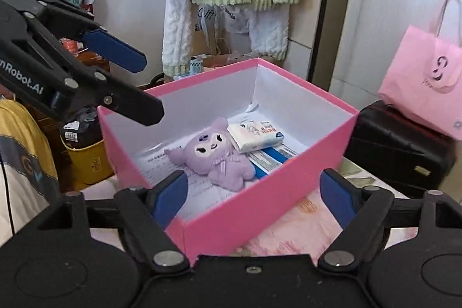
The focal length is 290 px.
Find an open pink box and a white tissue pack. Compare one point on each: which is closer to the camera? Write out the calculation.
Open pink box: at (268, 208), depth ~ 31.0 cm
White tissue pack: at (256, 136), depth ~ 41.5 cm
Depths: 31.0 < 41.5
Closer to the camera: open pink box
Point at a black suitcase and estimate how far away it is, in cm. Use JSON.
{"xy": [399, 148], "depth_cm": 79.4}
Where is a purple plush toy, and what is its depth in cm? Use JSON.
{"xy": [216, 152], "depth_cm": 39.3}
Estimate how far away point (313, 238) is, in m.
0.33
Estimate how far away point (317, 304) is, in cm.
4.4
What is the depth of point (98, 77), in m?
0.14
